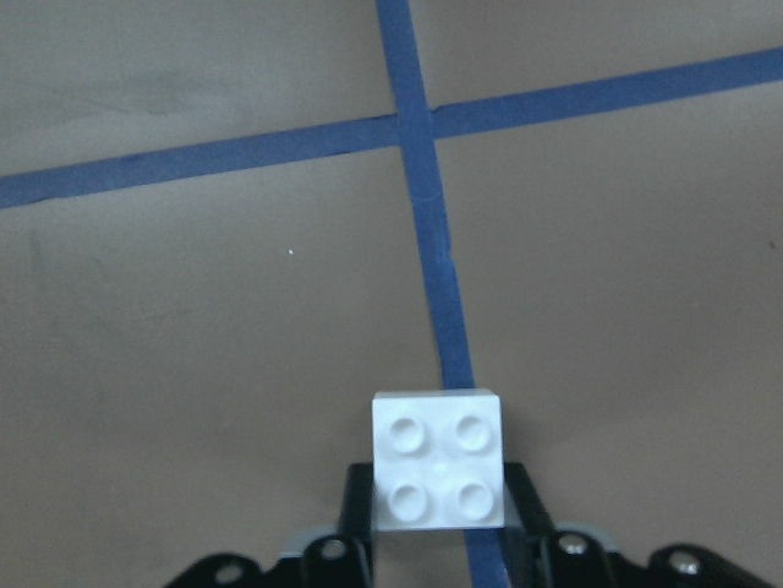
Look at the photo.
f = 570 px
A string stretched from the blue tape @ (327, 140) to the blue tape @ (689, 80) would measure 4.3 inches.
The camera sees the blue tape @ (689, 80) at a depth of 6.6 inches.
